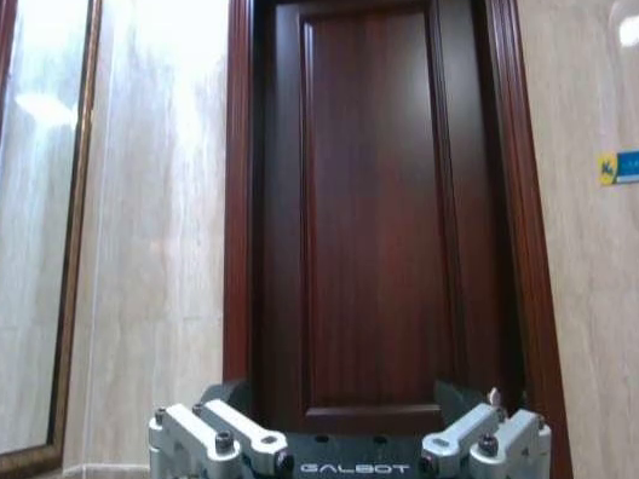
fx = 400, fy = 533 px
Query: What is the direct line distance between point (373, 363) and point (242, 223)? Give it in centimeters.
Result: Approx. 45.2 centimeters
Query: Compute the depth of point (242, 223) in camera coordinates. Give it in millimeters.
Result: Approx. 1056 millimeters
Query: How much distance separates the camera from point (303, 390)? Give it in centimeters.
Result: Approx. 106.6 centimeters
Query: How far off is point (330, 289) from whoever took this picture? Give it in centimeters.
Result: Approx. 111.8 centimeters
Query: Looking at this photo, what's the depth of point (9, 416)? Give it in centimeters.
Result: Approx. 103.0 centimeters
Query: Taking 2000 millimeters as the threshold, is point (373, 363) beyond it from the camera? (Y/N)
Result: N
